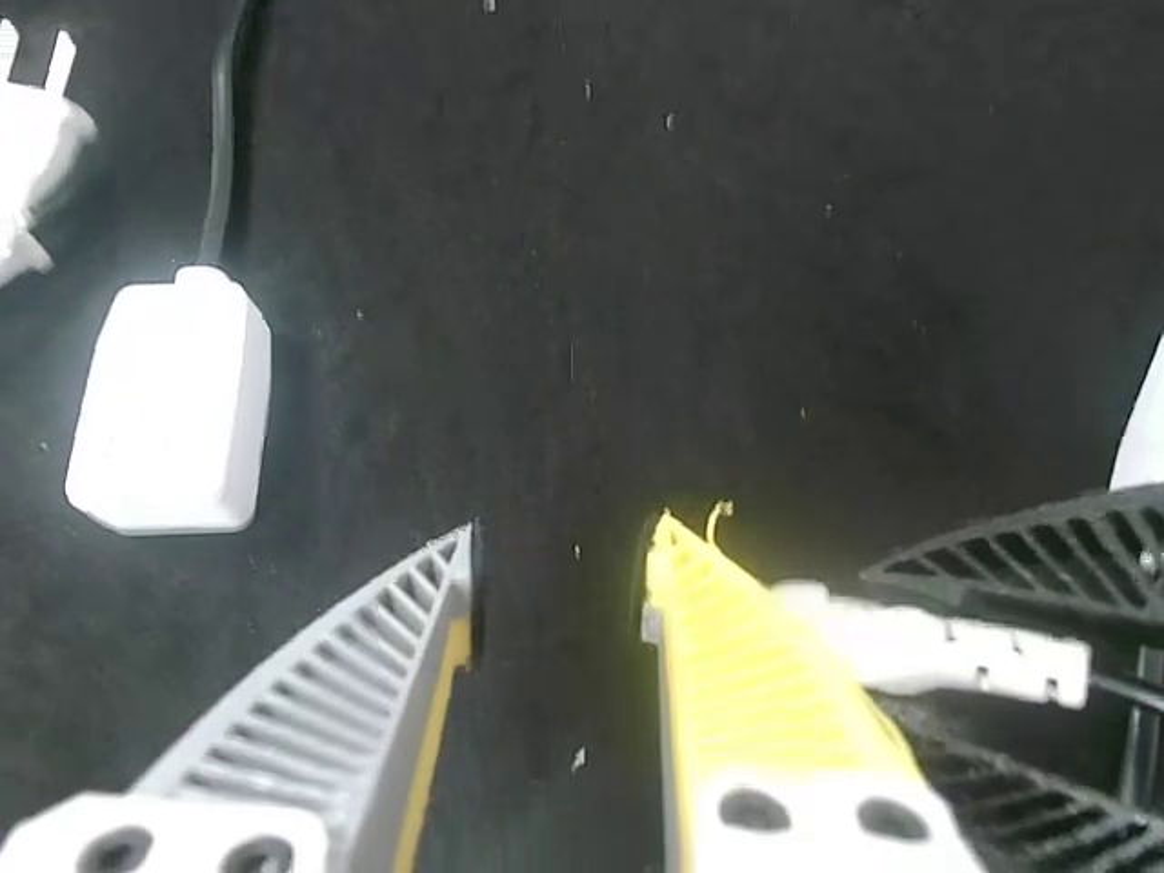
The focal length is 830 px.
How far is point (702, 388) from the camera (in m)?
0.177
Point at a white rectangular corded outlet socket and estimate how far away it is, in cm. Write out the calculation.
Position in the image: (173, 402)
Edges: (155, 532), (191, 266)
Size in the image = sqrt((191 - 155)^2 + (532 - 266)^2) = 268 px
Physical size ≈ 5.3 cm
Depth = focal length * physical size / size in the image = 830 * 5.3 / 268 = 16.4 cm
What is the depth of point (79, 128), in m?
0.192
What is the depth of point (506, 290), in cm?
18.4
